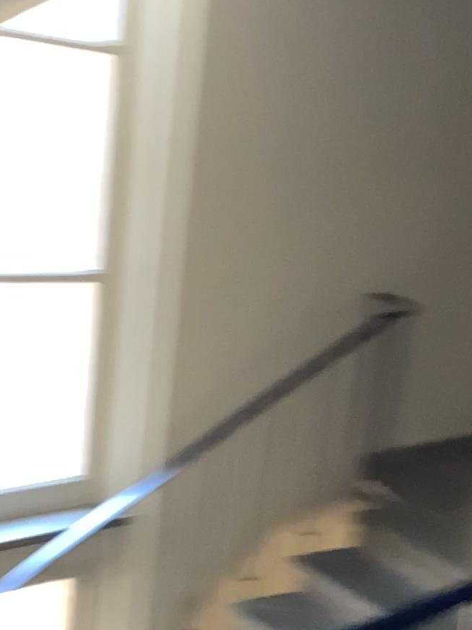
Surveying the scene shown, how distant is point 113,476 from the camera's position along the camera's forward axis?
4.86m

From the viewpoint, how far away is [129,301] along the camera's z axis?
15.7 feet

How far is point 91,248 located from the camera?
4613 millimetres

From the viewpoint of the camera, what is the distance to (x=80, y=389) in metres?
4.73

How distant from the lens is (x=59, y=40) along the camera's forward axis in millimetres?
4322

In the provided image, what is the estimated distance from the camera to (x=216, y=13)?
4591 mm

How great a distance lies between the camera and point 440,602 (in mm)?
4607

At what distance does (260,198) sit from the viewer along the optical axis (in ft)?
15.9
